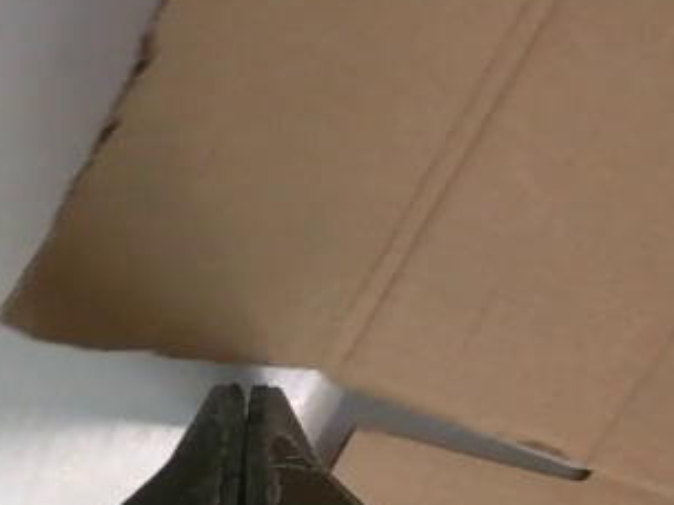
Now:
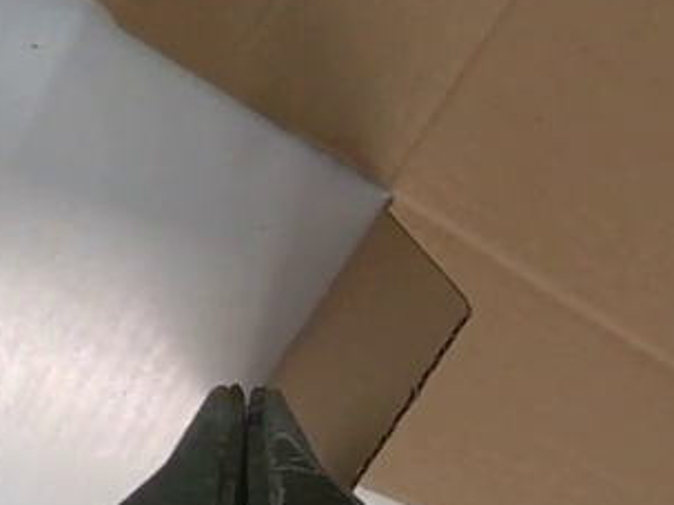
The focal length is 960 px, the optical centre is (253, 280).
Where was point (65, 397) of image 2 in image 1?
hidden
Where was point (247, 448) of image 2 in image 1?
on the gripper
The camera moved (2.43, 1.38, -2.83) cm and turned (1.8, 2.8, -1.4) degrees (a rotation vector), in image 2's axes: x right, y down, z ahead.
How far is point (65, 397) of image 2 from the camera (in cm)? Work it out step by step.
Match in image 1: hidden, so can't triangulate
Depth by eye: about 19.1 cm
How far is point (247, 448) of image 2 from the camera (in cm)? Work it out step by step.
Match in image 1: it moves with the camera, so can't triangulate
Depth by eye: about 11.7 cm
